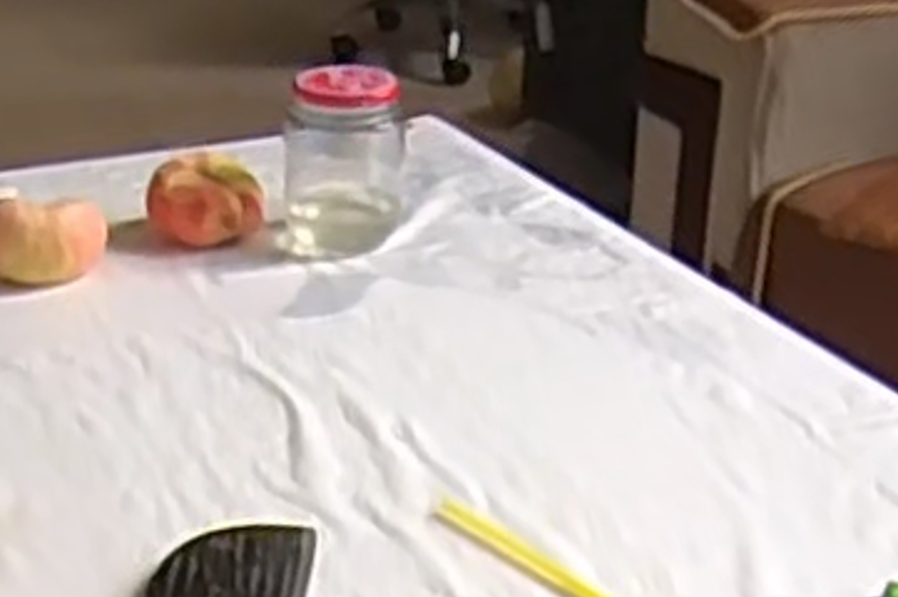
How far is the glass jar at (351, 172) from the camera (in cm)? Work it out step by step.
Opposite edges: (344, 64), (344, 258)
Real size ≈ 15.8 cm
Size in pixels = 258 - 64 = 194 px
Focal length ≈ 1600 px
Distance = focal length × real size / size in pixels = 1600 × 15.8 / 194 = 130.3 cm
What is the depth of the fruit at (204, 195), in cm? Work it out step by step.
Opposite edges: (144, 200), (264, 200)
Real size ≈ 9.8 cm
Size in pixels = 264 - 144 = 120 px
Distance = focal length × real size / size in pixels = 1600 × 9.8 / 120 = 130.7 cm
